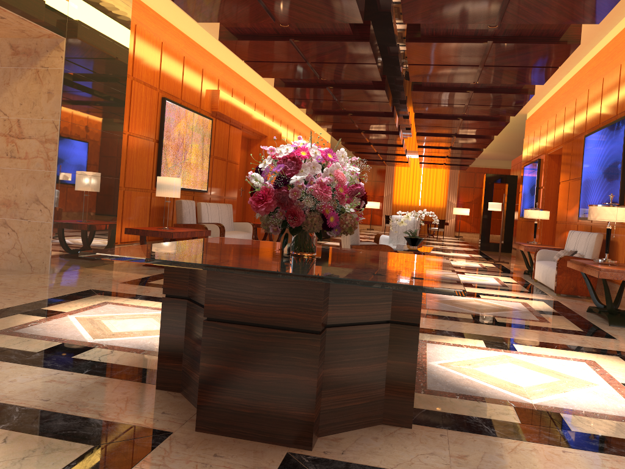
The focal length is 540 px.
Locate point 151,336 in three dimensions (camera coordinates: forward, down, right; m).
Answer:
(3.87, 0.88, -1.15)

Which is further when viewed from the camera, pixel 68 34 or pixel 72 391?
pixel 68 34

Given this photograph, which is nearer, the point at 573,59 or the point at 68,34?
the point at 68,34

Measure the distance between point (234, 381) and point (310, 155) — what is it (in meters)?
1.13

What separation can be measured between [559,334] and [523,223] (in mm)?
10413

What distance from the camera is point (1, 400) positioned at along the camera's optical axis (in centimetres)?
252

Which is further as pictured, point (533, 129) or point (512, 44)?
point (533, 129)

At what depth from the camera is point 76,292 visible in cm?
528

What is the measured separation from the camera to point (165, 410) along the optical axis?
255cm

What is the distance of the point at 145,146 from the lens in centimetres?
830

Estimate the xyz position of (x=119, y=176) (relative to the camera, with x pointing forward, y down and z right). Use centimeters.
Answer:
(756, -50, -270)

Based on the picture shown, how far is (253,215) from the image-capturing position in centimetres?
1401

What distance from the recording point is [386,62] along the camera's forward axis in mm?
11435

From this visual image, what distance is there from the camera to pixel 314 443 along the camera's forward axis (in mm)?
2273

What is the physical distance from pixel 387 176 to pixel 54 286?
25.0 meters

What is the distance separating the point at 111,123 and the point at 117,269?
1.96 m

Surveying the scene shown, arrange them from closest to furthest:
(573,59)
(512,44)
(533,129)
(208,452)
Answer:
(208,452) → (512,44) → (573,59) → (533,129)

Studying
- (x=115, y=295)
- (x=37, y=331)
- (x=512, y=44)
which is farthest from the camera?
(x=512, y=44)

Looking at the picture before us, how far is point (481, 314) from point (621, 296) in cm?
183

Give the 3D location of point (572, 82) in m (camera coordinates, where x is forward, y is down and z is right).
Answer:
(10.79, -2.59, 5.18)

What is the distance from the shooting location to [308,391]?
2.24m

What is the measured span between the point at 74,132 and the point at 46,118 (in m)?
0.34

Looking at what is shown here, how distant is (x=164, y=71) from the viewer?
8.70 m
